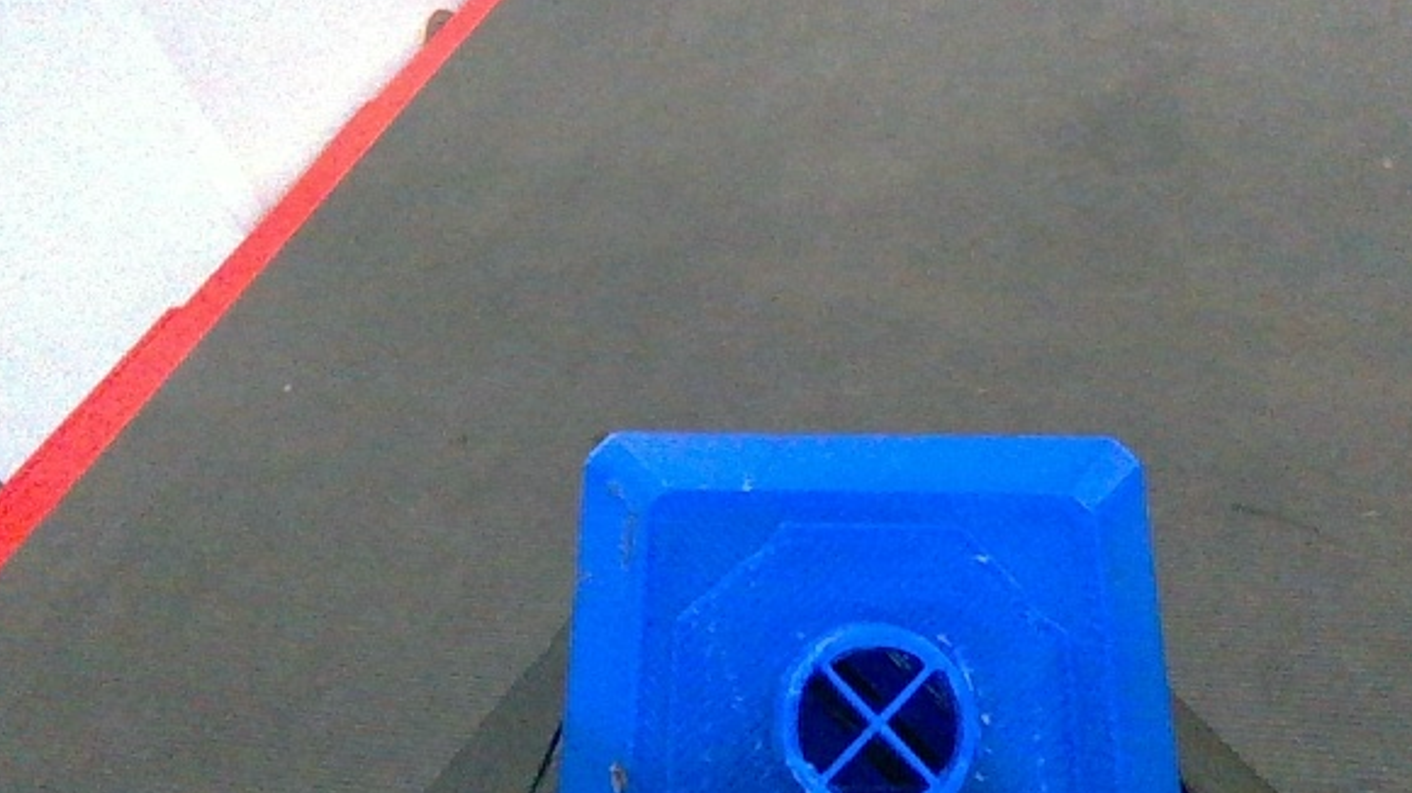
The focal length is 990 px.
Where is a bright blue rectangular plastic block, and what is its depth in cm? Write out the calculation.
Position in the image: (872, 721)
Edges: (568, 699), (1167, 699)
Size in pixels = 1167 - 568 = 599 px
True size ≈ 4.3 cm
Distance from the camera = focal length * true size / size in pixels = 990 * 4.3 / 599 = 7.1 cm
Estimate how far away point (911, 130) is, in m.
0.607
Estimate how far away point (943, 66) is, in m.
0.663
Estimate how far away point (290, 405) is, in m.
0.525
